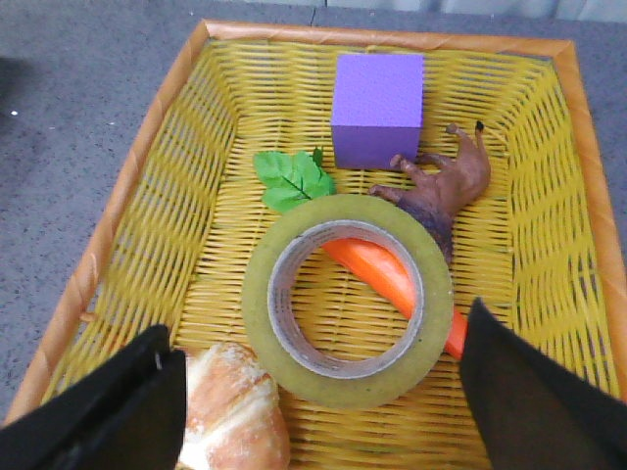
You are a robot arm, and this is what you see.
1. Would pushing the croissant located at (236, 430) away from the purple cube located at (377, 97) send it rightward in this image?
no
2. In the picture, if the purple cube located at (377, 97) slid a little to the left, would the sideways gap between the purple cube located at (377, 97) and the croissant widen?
no
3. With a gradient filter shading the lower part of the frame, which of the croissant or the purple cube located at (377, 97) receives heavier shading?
the croissant
